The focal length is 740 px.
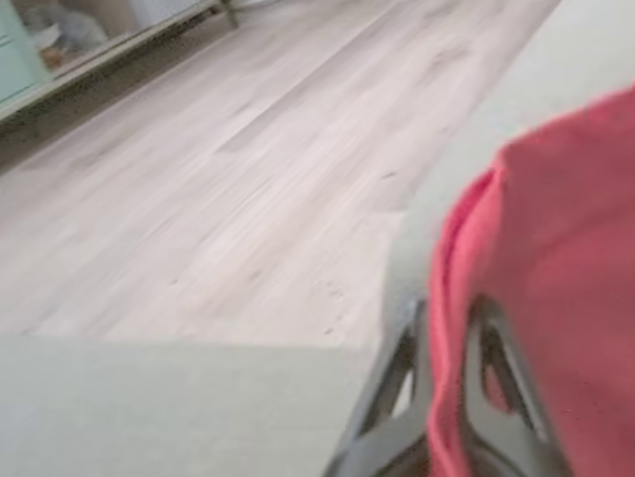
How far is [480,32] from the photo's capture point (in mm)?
2065

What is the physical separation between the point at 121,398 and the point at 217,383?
5.7 cm

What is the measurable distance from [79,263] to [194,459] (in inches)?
51.81

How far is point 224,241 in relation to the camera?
4.848 feet

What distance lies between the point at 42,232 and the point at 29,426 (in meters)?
1.467

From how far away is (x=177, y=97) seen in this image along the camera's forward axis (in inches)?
96.90

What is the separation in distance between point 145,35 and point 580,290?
280.9 cm

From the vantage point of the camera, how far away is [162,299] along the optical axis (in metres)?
1.359

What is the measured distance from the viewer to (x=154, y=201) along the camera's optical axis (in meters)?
1.761

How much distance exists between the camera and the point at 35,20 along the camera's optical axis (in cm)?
265.1

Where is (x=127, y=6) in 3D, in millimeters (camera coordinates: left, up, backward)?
(643, 799, -2712)

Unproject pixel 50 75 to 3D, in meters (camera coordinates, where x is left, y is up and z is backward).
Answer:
(0.808, 0.498, -2.439)

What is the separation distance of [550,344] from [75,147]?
2384 millimetres

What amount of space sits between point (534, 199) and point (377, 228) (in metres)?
1.208

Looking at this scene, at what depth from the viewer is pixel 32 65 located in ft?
7.761

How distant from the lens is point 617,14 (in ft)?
2.401

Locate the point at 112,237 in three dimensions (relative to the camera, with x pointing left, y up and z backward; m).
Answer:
(0.430, 0.001, -1.671)

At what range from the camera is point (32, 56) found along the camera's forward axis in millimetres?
2365
